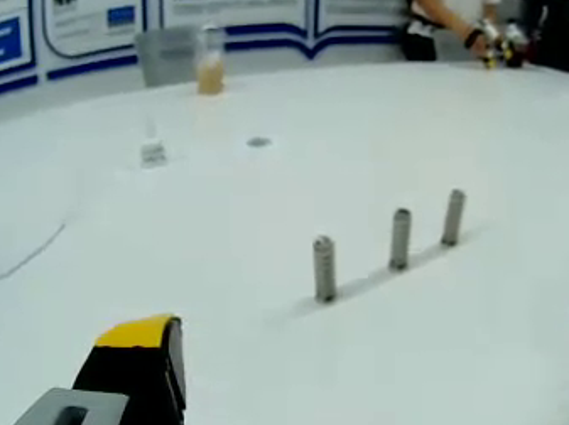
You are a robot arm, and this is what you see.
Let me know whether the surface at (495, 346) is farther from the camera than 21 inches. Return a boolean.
False

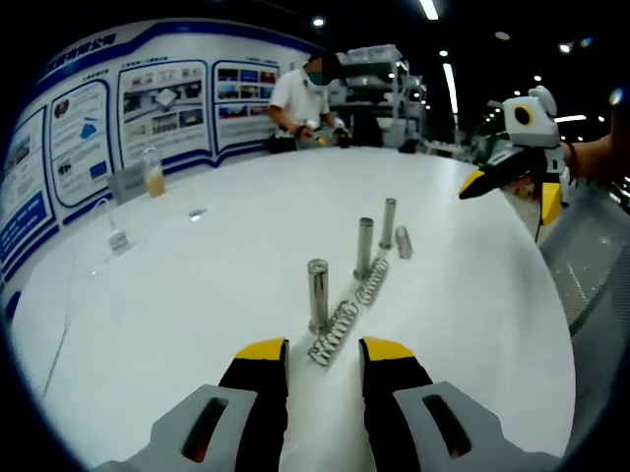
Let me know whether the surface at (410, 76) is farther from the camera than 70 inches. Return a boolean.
True

